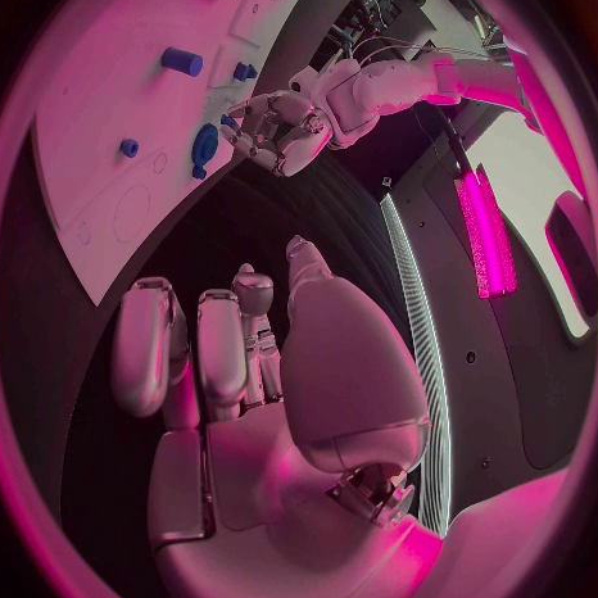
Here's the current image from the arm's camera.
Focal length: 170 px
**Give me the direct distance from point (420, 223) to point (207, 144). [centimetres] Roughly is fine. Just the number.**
280

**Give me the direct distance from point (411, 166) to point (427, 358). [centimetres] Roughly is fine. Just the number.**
297

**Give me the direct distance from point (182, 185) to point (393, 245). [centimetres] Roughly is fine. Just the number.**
287

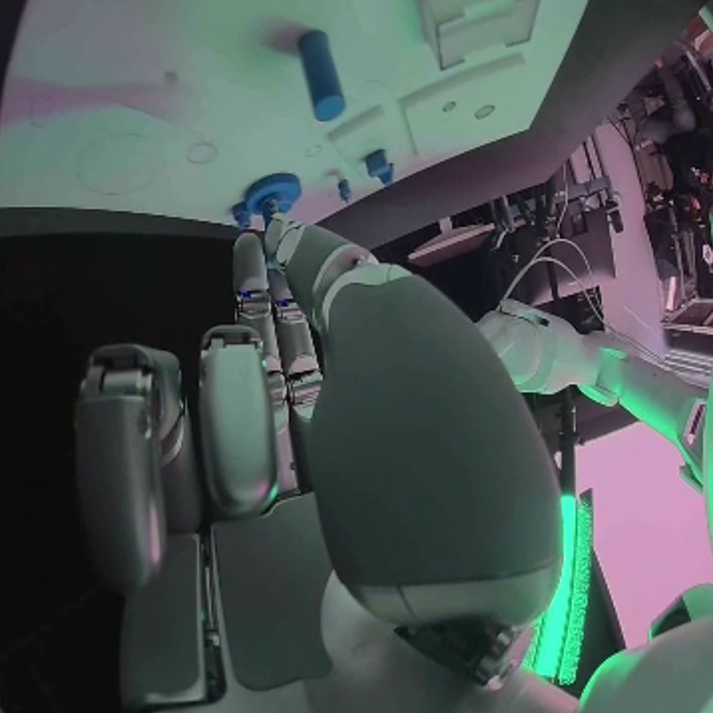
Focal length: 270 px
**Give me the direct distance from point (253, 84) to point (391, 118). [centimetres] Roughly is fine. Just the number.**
13

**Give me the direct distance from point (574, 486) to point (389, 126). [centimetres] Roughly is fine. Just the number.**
79

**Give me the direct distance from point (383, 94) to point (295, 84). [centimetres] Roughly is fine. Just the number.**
7

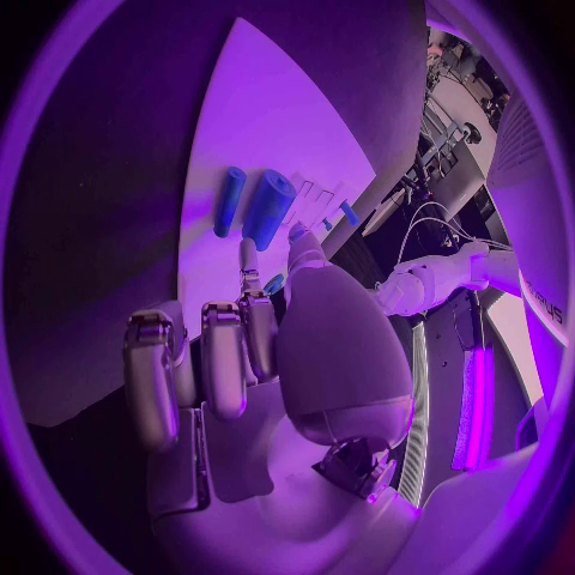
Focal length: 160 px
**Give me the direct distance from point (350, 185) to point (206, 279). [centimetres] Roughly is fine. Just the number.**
27

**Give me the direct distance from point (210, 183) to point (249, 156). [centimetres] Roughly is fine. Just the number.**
3

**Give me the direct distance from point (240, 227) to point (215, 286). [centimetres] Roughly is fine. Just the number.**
9

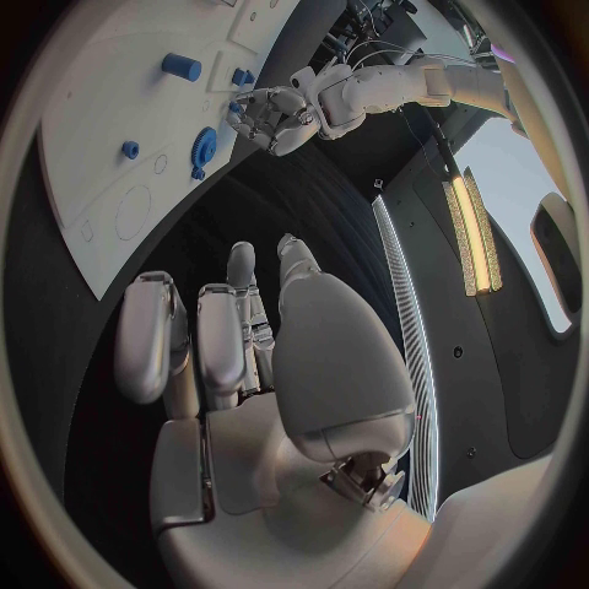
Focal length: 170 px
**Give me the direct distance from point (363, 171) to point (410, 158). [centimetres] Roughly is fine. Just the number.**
111

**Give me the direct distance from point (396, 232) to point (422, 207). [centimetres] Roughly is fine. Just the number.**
54

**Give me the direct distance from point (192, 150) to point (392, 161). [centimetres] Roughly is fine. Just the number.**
374

